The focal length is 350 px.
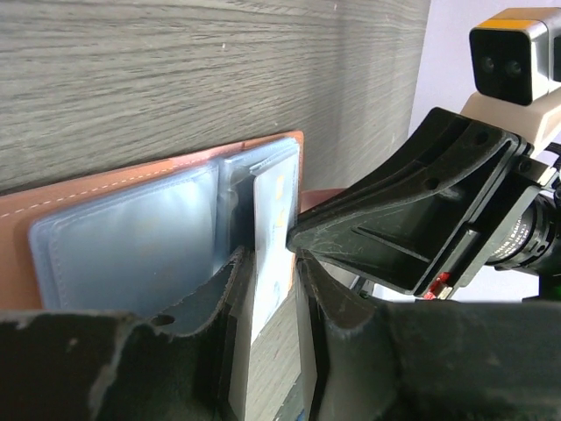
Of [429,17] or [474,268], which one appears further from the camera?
[429,17]

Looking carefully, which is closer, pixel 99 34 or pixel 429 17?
pixel 99 34

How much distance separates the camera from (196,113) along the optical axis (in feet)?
0.397

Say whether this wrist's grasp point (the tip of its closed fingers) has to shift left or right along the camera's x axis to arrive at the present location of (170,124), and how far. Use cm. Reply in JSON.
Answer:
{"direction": "left", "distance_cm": 3.3}

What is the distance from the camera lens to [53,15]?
0.246 ft

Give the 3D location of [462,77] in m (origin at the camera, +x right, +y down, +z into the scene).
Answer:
(0.276, -0.205, 0.519)

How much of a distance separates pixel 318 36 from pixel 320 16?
1.0 centimetres

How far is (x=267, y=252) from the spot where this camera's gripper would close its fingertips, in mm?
19

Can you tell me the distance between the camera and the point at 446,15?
0.497m

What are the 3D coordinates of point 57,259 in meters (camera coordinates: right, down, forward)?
(-0.056, 0.012, 0.085)

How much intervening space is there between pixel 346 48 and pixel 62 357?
24.6 cm

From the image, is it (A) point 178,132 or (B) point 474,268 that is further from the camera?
(B) point 474,268

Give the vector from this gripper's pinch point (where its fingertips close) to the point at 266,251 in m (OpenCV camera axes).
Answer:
(-0.004, 0.000, 0.016)

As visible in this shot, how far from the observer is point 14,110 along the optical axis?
2.84 inches

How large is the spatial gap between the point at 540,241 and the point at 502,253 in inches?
1.03

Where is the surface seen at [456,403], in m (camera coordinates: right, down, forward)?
(0.015, 0.016, 0.029)

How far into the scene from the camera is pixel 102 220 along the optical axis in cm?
9.4

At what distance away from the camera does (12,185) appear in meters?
0.075

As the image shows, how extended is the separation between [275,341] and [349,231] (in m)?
0.104

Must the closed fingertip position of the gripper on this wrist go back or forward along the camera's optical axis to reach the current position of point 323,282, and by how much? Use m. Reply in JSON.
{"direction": "back", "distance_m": 0.050}

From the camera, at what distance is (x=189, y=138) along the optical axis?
12.1 centimetres

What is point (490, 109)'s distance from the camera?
19.9cm

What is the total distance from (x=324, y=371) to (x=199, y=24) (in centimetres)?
11.0

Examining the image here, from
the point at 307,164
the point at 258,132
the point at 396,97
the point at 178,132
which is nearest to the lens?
the point at 178,132

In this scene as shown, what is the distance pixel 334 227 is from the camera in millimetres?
182

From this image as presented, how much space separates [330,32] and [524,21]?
9.9 centimetres

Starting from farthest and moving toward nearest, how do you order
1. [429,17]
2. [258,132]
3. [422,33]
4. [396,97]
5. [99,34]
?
1. [429,17]
2. [422,33]
3. [396,97]
4. [258,132]
5. [99,34]
